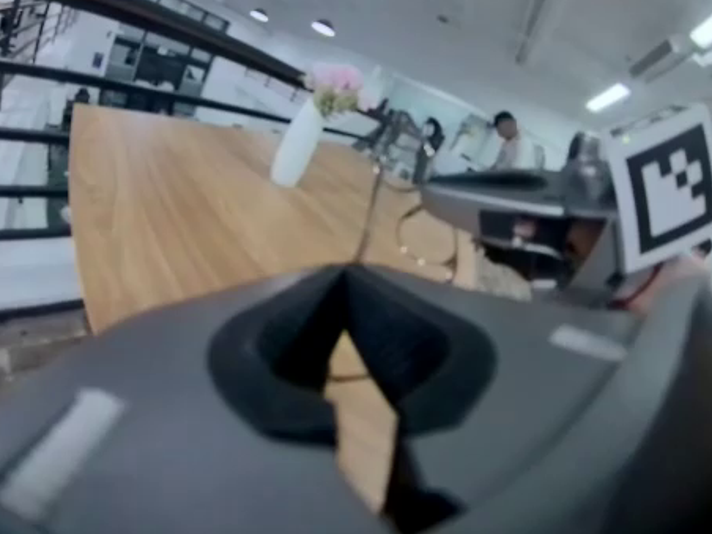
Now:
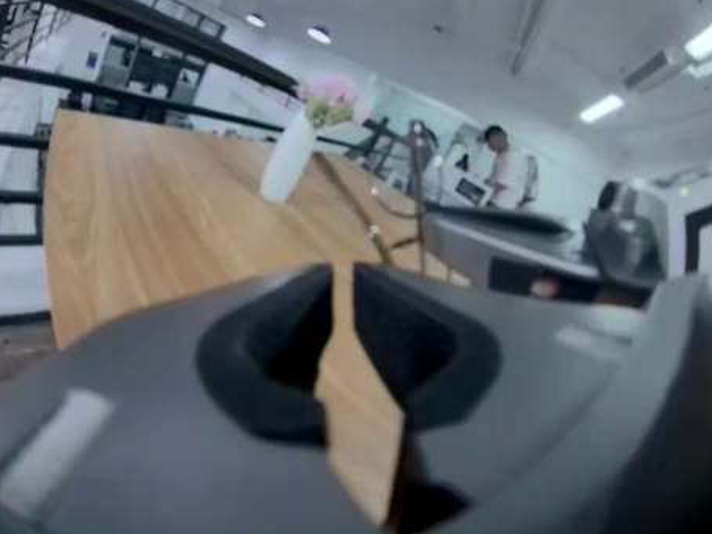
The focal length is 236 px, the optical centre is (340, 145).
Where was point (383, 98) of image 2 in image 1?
[388, 90]
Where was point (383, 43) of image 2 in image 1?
[387, 35]
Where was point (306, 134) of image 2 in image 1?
[313, 123]
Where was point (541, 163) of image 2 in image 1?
[547, 152]
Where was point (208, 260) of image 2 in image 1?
[227, 238]
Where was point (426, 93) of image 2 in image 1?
[431, 84]
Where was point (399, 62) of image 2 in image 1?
[404, 53]
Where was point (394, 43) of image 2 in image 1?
[398, 34]
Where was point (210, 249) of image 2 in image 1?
[228, 228]
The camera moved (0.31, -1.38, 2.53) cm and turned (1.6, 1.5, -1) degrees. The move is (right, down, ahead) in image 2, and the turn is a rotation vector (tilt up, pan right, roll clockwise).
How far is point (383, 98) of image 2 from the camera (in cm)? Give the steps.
In image 1: (388, 90)
Lens distortion: small
Without the rotation = (388, 90) rotated by (-1.6, -1.5, 1) degrees = (382, 98)
Shift in x = 382 - 383 = -1 px, too small to triangulate
Estimated depth: about 543.9 cm
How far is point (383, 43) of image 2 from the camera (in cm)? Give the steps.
In image 1: (387, 35)
Lens distortion: too large to triangulate
Estimated depth: about 501.4 cm
